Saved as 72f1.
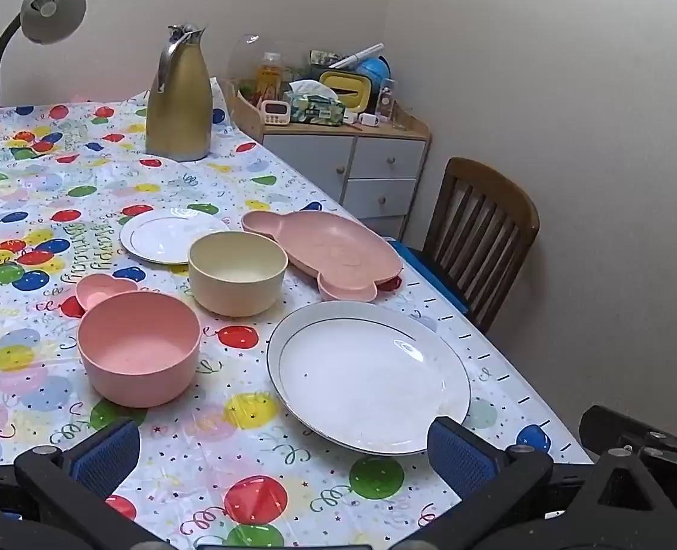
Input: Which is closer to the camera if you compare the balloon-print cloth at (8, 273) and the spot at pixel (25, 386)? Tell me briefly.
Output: Looks like the spot at pixel (25, 386).
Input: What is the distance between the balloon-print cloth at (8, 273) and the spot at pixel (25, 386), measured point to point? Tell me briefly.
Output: Best guess: 20.3 cm.
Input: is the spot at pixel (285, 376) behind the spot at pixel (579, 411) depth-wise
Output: no
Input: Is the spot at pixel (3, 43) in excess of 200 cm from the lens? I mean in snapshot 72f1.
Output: no
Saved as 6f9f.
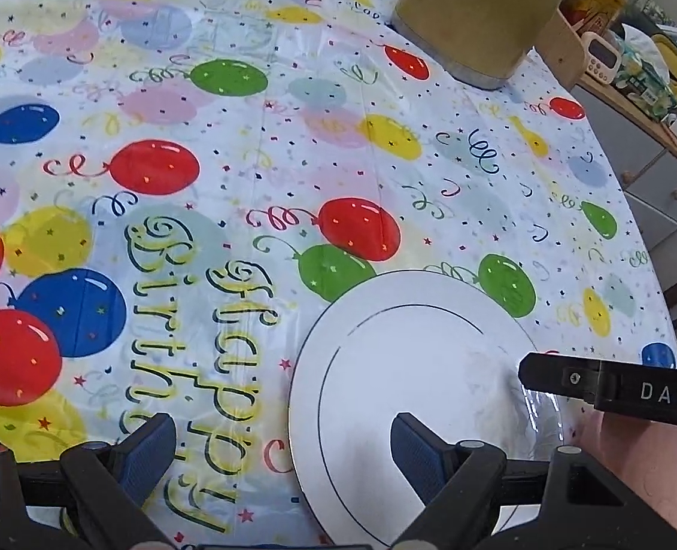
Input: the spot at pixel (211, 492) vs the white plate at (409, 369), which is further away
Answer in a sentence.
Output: The white plate at (409, 369) is the more distant one.
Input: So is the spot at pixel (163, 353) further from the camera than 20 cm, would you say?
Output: no
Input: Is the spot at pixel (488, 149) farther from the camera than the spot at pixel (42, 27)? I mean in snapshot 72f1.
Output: yes
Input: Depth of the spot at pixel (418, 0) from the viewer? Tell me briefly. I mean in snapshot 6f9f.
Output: Approximately 36.1 cm.
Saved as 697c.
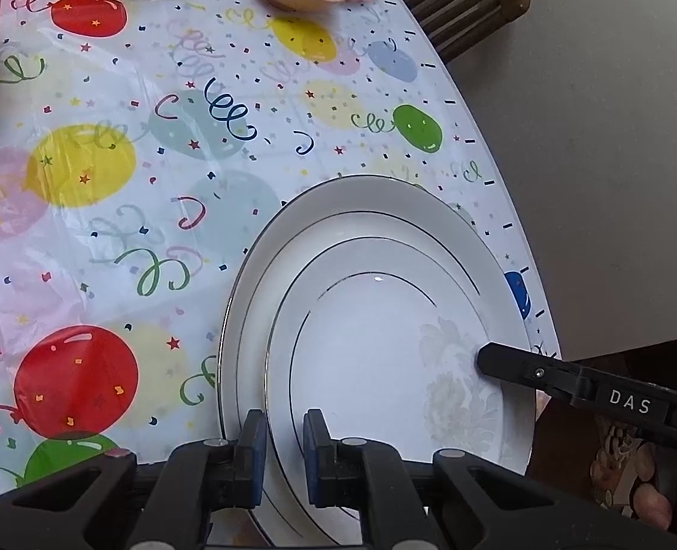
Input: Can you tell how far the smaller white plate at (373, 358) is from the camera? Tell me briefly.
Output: Roughly 20.2 cm from the viewpoint.
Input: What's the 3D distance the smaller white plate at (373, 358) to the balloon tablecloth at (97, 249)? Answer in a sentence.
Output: They're about 12.8 cm apart.
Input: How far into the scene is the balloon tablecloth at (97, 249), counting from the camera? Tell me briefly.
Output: Roughly 15.8 cm.
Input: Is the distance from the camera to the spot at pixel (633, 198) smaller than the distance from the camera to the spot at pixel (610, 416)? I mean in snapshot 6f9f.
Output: no
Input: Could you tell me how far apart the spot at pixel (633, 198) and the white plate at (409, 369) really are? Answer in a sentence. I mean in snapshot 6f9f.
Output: It's about 80.6 cm.
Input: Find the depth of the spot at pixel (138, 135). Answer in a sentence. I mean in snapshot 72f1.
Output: It's 89.3 cm away.
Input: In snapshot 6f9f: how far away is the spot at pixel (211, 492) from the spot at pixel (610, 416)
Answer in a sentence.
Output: I get 21.4 cm.
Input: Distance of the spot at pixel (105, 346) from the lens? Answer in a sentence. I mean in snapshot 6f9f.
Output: Its depth is about 16.2 cm.
